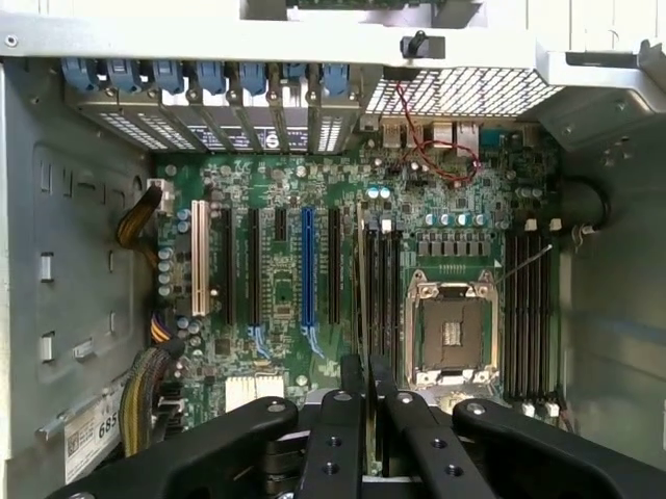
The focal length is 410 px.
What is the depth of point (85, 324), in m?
0.23
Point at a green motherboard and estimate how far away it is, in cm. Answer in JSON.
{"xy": [287, 213], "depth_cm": 32.5}
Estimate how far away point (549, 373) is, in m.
0.34
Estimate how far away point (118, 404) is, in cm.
27.0
